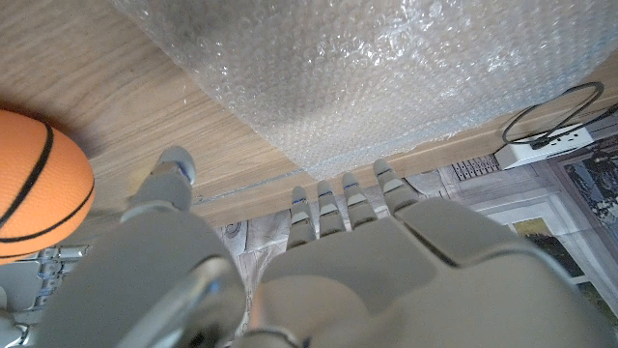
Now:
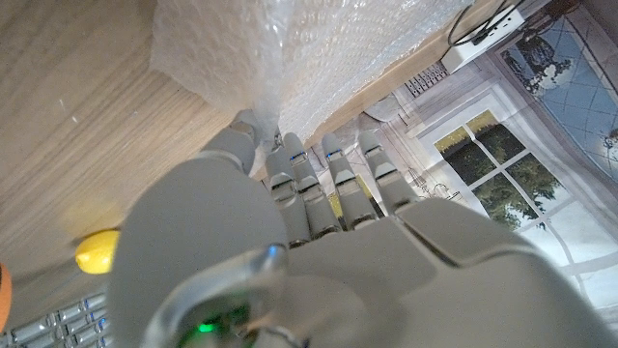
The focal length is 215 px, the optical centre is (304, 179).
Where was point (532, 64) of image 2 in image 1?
[601, 187]
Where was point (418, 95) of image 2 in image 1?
[464, 179]
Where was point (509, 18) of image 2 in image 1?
[575, 134]
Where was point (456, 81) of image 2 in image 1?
[507, 178]
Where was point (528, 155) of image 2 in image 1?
[587, 283]
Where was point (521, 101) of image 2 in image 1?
[584, 222]
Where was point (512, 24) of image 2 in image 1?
[578, 141]
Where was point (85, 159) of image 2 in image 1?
[175, 132]
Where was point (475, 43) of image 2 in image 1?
[534, 147]
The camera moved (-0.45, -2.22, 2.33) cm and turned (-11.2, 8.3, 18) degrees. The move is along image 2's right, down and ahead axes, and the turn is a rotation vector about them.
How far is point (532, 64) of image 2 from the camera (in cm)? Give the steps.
In image 1: (601, 187)
Lens distortion: small, but non-square pixels can throw off triangulation
Depth ≈ 51.7 cm
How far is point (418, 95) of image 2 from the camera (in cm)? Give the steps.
In image 1: (464, 179)
Lens distortion: small, but non-square pixels can throw off triangulation
Depth ≈ 55.9 cm
